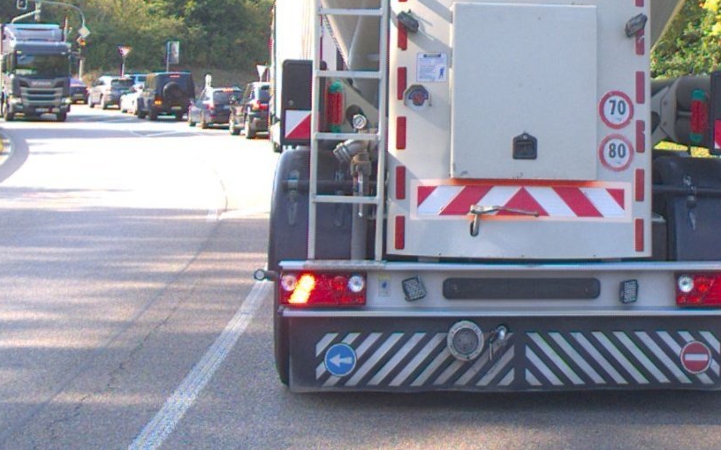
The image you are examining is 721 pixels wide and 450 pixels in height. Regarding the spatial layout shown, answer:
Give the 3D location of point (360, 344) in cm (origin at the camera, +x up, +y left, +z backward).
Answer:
(-56, 0, -717)

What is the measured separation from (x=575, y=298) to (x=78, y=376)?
9.33ft

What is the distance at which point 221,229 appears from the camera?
1712cm

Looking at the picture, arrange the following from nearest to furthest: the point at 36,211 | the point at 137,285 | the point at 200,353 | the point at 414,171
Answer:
the point at 414,171, the point at 200,353, the point at 137,285, the point at 36,211

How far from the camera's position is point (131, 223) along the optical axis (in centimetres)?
1793

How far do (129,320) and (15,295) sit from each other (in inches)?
71.6

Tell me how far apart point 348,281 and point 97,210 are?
1325 centimetres

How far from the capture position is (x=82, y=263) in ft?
45.2

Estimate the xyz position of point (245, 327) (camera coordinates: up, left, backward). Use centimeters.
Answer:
(-65, 76, -979)

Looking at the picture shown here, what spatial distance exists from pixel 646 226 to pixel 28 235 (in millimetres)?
10783

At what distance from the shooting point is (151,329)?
9693 mm

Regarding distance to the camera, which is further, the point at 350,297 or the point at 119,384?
the point at 119,384

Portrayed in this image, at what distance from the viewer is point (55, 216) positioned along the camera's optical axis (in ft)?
63.1

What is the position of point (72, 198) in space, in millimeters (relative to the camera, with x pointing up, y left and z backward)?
(409, 4353, -22405)

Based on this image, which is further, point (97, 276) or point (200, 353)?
point (97, 276)

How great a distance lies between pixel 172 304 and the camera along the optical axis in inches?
434

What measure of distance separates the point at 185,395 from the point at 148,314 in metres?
2.83

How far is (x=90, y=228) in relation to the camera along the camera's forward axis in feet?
56.5

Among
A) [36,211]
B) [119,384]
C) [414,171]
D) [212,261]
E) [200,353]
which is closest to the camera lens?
[414,171]

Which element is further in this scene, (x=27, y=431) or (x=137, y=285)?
(x=137, y=285)

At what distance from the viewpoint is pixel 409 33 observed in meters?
7.17

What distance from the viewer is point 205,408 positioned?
23.8 feet

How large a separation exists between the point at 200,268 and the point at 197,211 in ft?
21.9
